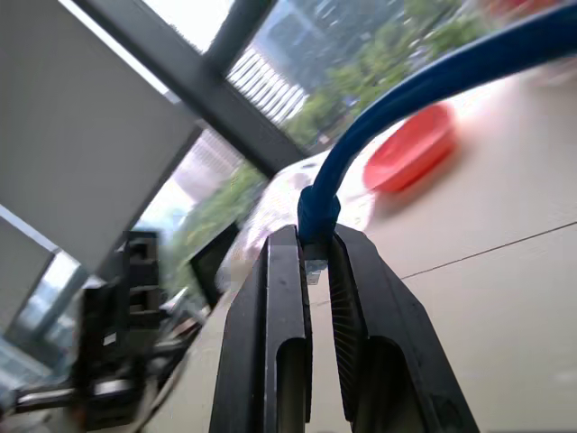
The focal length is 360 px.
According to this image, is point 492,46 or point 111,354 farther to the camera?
point 111,354

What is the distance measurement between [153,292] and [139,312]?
12 mm

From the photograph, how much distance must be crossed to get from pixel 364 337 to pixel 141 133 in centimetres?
131.3

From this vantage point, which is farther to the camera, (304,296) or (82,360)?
(82,360)

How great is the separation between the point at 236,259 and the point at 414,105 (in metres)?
0.620

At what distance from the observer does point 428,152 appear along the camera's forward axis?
43.1 cm

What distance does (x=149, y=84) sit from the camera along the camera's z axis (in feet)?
3.750

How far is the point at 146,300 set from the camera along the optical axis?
188 mm

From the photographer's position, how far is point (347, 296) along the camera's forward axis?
0.070 meters

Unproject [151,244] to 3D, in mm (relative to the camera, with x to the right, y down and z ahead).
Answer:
(-71, 16, 190)

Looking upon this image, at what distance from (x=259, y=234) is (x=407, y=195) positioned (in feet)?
0.941

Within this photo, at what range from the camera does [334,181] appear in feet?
0.258

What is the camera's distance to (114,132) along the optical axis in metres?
1.238

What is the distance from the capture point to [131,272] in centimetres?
18.4

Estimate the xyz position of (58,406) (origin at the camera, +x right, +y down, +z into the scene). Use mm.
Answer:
(-138, 117, 215)

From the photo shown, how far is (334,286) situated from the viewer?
81mm

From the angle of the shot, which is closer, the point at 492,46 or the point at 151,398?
the point at 492,46

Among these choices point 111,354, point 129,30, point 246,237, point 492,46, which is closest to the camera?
point 492,46

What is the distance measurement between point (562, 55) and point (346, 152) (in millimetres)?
37

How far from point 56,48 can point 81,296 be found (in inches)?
48.49

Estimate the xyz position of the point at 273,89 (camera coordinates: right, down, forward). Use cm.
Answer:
(-3.8, -44.7, 126.0)

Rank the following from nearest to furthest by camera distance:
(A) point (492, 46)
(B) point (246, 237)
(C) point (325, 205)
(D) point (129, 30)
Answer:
(A) point (492, 46)
(C) point (325, 205)
(B) point (246, 237)
(D) point (129, 30)

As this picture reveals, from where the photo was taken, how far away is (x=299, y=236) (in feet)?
0.301
